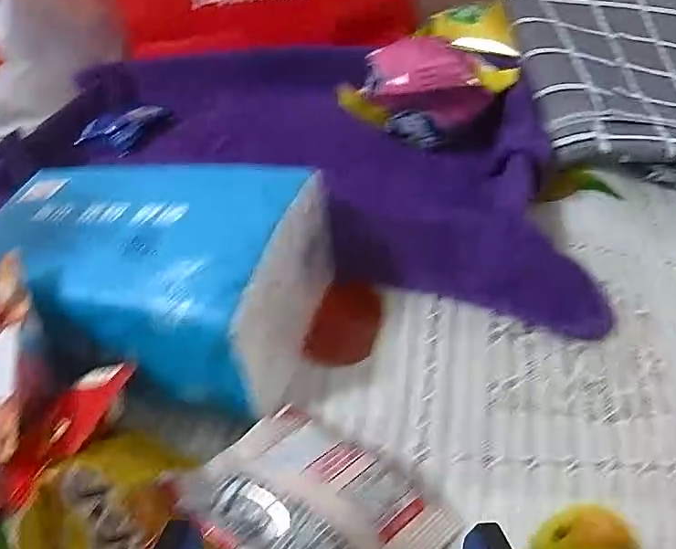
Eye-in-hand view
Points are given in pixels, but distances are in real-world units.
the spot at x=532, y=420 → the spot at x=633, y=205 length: 0.16 m
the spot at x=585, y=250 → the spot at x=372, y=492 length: 0.17 m
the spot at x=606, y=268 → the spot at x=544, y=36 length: 0.19 m
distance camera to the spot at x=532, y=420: 0.19 m
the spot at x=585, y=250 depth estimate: 0.26 m
